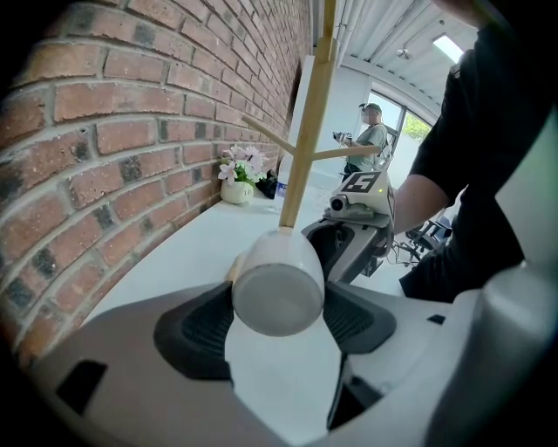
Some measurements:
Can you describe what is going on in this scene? A gripper holds a small white object with a wooden stick rising from it, above a white table beside a brick wall. A person in dark clothing is close by on the right with a second device, and another person stands in the background. A pot of flowers sits on the table against the wall.
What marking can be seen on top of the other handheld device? It has a black and white square pattern, like a printed marker.
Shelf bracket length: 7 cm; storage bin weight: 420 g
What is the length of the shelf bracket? The shelf bracket is 7 cm long.
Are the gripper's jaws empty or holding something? The jaws are holding a small white object.
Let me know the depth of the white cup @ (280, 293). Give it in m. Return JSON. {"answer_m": 0.064}
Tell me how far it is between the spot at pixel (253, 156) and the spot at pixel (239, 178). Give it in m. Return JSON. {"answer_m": 0.084}
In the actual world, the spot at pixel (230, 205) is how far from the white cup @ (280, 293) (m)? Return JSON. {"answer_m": 0.419}
